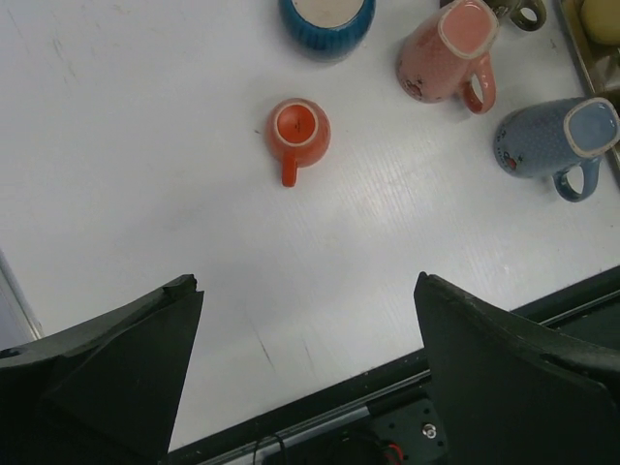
For the quickest grab of the metal tray at (599, 60), should the gripper parked at the right or left edge of the picture be used?
A) left B) right
B
With the camera held level facing north, which way from centre lies the metal tray at (599, 60), east or west?
A) east B) west
A
